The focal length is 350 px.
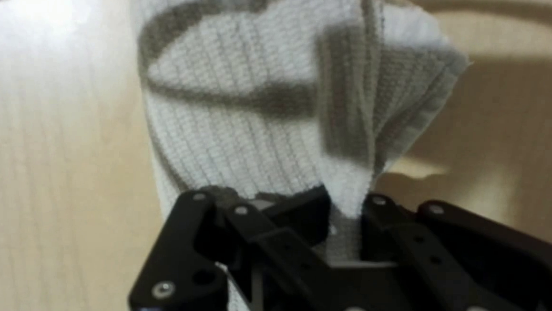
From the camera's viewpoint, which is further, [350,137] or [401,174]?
[401,174]

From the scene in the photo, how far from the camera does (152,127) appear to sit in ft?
0.492

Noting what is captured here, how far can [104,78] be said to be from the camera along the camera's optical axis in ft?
0.513

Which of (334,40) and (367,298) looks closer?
(367,298)

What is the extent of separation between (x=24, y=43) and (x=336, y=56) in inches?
5.23

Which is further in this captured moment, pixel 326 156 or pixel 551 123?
pixel 551 123

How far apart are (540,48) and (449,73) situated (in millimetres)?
66

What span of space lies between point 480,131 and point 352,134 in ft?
0.285

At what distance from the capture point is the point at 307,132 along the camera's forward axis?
0.464 ft

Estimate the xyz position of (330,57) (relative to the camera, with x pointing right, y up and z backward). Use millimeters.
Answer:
(21, 38, -135)

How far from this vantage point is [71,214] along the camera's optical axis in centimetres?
17.2

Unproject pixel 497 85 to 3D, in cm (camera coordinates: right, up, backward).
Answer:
(10.9, 3.4, -17.3)

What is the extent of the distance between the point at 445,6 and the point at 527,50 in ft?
0.157

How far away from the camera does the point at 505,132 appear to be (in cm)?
18.0

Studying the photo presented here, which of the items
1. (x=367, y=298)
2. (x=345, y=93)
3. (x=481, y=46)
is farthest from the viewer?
(x=481, y=46)

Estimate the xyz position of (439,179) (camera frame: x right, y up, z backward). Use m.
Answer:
(0.086, -0.012, -0.184)

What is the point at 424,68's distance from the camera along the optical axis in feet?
0.455

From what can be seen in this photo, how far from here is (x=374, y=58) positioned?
0.134 m

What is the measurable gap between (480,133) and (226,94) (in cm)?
13.0

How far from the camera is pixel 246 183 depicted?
14.7 cm

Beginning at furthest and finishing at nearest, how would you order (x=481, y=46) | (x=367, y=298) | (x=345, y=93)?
(x=481, y=46)
(x=345, y=93)
(x=367, y=298)

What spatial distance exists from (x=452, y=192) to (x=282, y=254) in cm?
13.1

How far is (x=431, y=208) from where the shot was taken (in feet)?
0.406
